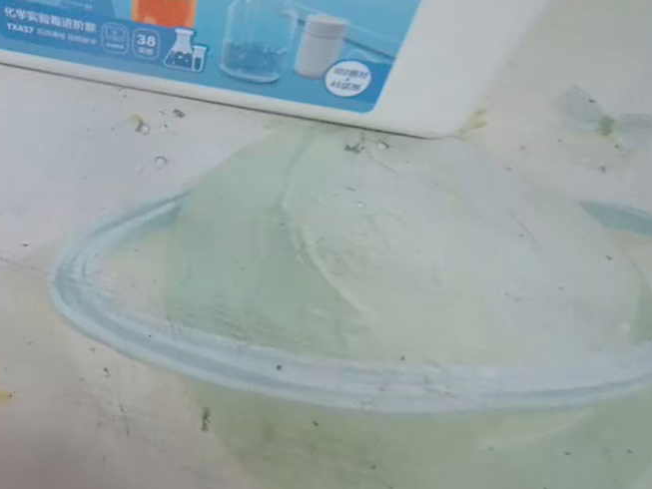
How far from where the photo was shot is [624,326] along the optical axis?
289 millimetres

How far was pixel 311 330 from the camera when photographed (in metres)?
0.25

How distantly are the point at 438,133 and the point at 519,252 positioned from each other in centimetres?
6.2

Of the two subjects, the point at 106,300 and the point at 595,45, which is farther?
the point at 595,45

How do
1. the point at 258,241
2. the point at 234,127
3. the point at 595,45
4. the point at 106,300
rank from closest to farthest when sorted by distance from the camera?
the point at 106,300
the point at 258,241
the point at 234,127
the point at 595,45

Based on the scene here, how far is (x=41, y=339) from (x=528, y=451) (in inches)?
6.54

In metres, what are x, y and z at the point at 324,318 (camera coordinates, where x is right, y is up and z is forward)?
(-0.003, -0.026, 0.252)

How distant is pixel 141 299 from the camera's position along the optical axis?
233 millimetres

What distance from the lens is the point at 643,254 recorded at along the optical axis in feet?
1.04

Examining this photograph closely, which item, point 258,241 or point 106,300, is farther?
point 258,241

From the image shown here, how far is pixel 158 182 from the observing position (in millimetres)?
273

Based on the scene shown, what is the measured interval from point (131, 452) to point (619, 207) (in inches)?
9.18

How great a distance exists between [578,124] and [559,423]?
0.16m

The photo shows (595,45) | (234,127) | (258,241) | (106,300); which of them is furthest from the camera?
(595,45)

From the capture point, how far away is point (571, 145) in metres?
0.35

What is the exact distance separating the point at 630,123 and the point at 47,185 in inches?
10.84

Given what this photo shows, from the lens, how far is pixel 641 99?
38.6cm

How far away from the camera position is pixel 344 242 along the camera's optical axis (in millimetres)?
277

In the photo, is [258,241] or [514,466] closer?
[514,466]

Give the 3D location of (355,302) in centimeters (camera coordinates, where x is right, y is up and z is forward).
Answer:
(0.8, -2.1, 26.0)

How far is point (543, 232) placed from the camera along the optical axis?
0.31 metres

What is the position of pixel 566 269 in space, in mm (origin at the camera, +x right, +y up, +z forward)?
(89, -11, 300)

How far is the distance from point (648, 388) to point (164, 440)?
0.17 meters
